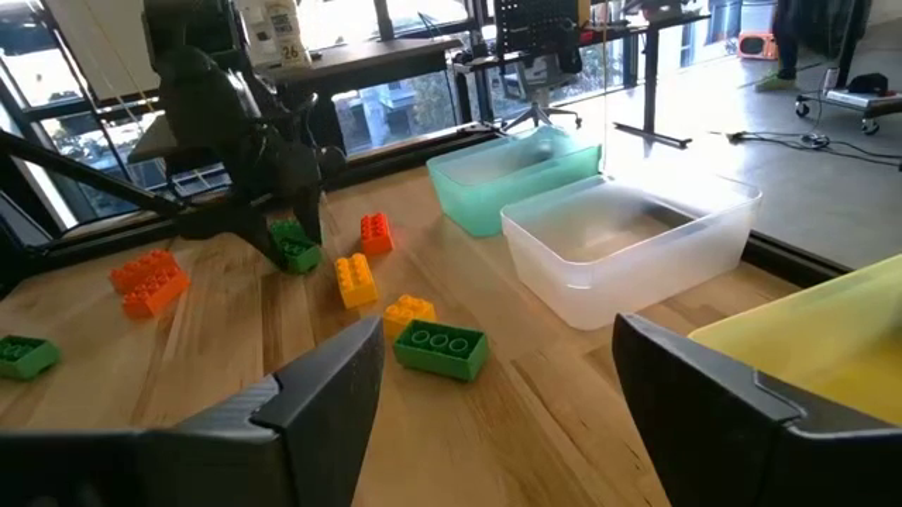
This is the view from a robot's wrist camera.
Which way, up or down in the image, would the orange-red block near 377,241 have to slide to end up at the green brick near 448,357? Down
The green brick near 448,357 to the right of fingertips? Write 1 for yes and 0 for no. 0
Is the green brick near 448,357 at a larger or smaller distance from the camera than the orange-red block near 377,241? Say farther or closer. Closer
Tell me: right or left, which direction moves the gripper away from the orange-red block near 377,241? Right
